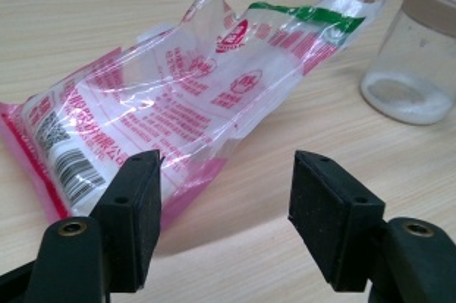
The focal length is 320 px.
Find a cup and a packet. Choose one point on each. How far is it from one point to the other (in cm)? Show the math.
Cup: at (449, 35), depth: about 21.7 cm
Packet: at (175, 95), depth: about 19.6 cm
Offset in the image plane: about 19.2 cm
Depth offset = 21.7 - 19.6 = 2.1 cm
Straight-line distance = sqrt(offset in the image plane^2 + depth offset^2) = sqrt(19.2^2 + 2.1^2) = 19.3 cm
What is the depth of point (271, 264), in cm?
17.4
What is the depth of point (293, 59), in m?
0.176
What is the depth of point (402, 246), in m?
0.065
